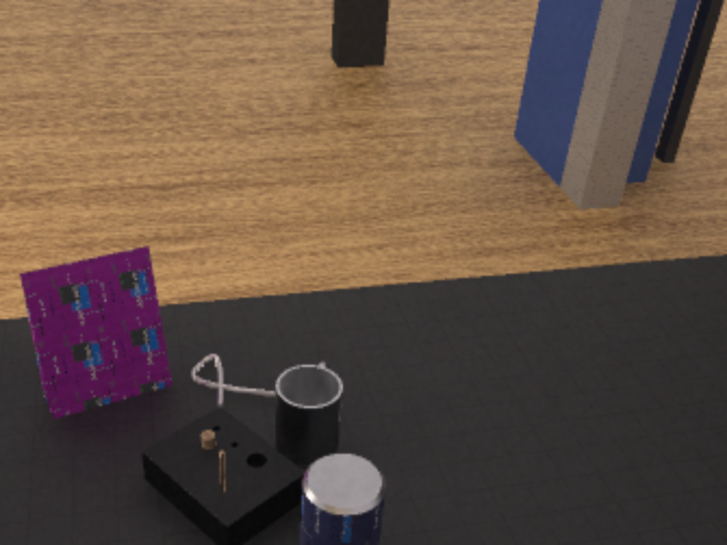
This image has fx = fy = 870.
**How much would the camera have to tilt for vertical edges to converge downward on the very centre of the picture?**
~57 degrees

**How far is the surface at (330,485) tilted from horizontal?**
~0 degrees

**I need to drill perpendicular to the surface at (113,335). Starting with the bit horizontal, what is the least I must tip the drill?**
~16 degrees

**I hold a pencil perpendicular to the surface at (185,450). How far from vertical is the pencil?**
~0 degrees

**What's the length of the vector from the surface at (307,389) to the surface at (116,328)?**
~22.5 centimetres

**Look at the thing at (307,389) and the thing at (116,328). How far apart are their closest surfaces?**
~14.9 centimetres

